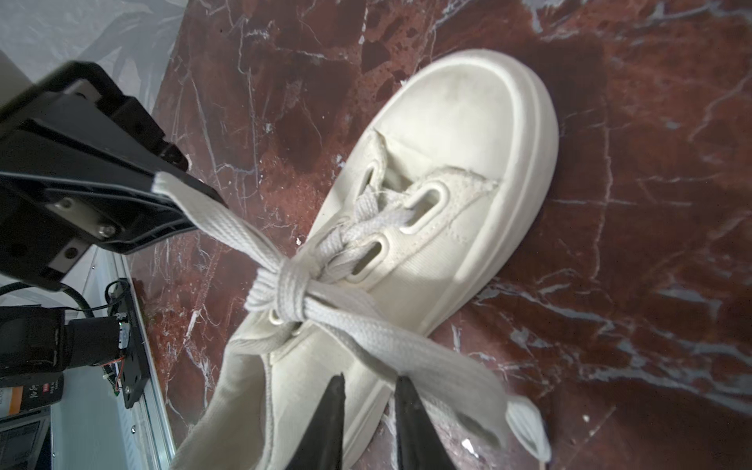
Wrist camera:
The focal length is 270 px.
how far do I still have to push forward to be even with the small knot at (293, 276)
~3 cm
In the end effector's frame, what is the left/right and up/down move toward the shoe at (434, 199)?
right 3 cm, then up 5 cm
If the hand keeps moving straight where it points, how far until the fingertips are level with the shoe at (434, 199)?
~4 cm
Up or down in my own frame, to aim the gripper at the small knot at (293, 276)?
up
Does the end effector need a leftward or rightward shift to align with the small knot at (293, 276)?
left
